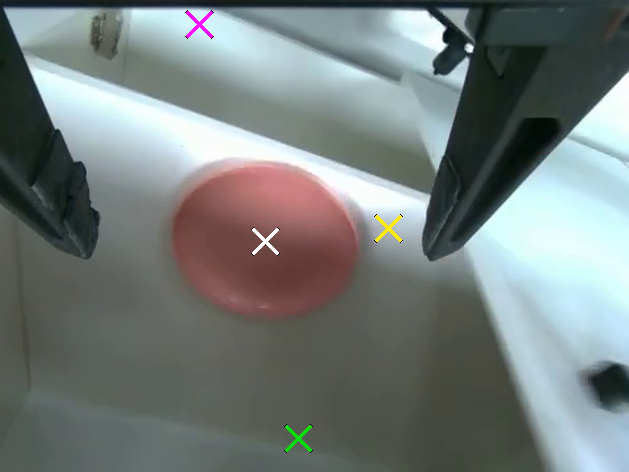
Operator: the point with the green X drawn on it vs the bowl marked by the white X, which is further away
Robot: The point with the green X drawn on it
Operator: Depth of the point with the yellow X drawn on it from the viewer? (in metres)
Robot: 0.378 metres
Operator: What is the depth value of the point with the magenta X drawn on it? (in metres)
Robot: 0.522 metres
